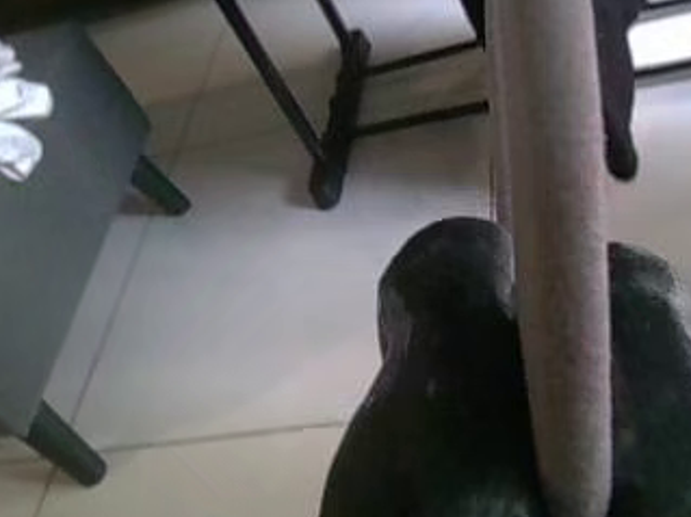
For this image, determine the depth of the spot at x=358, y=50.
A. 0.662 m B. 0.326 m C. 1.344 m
C
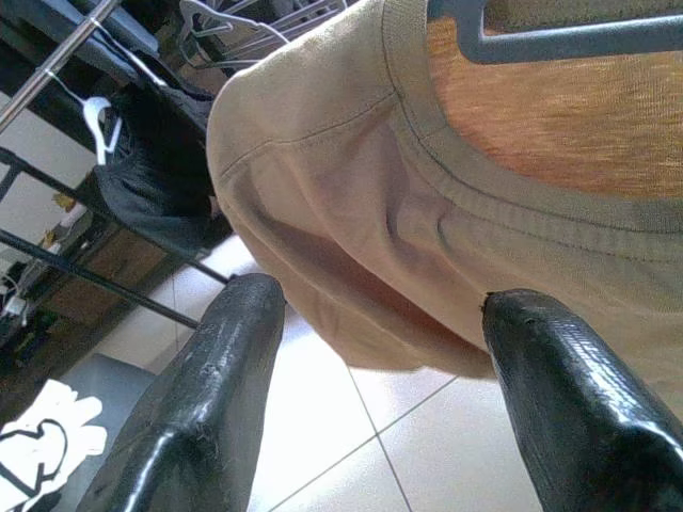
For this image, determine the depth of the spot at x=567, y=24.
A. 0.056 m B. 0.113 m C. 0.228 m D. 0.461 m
B
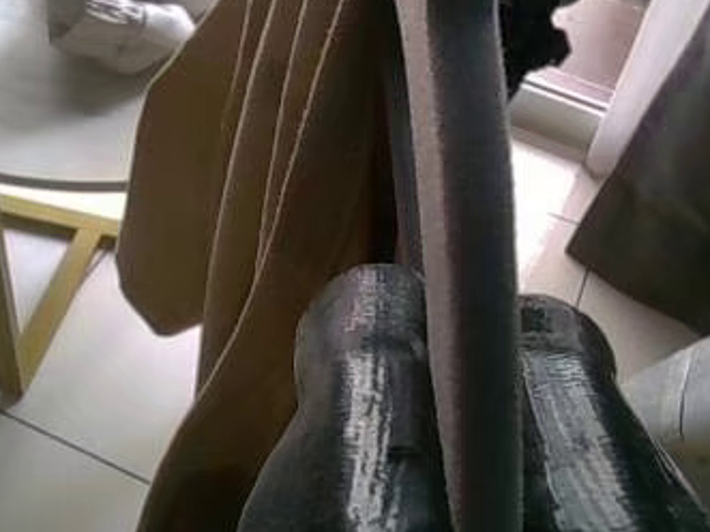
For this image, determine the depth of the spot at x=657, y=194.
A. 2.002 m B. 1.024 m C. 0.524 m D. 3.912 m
B
